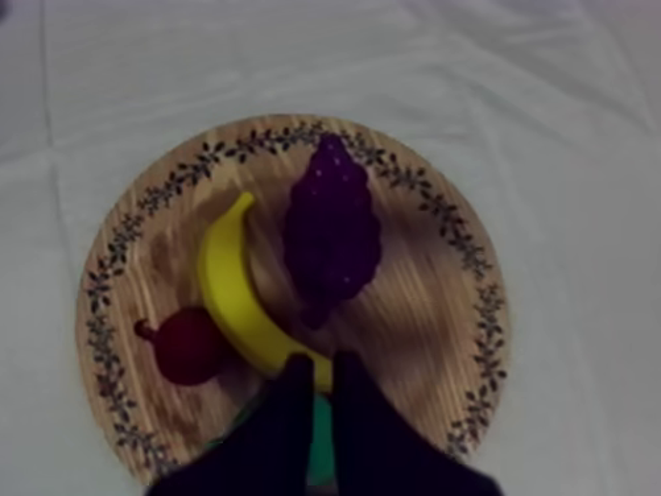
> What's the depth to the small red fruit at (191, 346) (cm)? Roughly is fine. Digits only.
30
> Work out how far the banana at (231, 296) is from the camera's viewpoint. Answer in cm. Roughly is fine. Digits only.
32
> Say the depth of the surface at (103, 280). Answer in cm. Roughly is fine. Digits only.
34
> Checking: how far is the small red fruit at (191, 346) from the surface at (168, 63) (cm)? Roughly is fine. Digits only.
23
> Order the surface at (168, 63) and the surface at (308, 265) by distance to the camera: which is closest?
surface at (308, 265)
